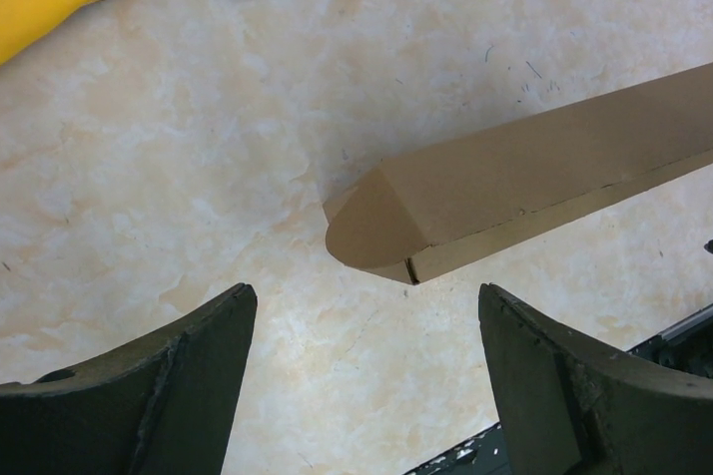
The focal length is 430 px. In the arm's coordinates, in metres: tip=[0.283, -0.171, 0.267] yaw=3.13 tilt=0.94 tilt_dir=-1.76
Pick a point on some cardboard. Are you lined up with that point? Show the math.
Cardboard: pixel (459, 199)
Where the gripper would land if lowered vertically: (303, 274)
Offset right in the picture: about 0.057 m
Offset up in the picture: about 0.042 m
Picture right, in the arm's axes = (cos(yaw), sin(yaw)) = (cos(3.13), sin(3.13)) = (-1.000, 0.012)
Picture up, in the arm's axes = (-sin(yaw), cos(yaw)) = (-0.012, -1.000)
Move = offset right * picture right + offset up * picture up = 0.057 * (-1.000, 0.012) + 0.042 * (-0.012, -1.000) = (-0.058, -0.041) m
New position = tip + move = (0.283, -0.171) + (-0.058, -0.041) = (0.225, -0.212) m
Distance to move = sqrt((-0.058)^2 + (-0.041)^2) = 0.071 m
Lined up (within 0.02 m)? 0.071 >= 0.02, so no
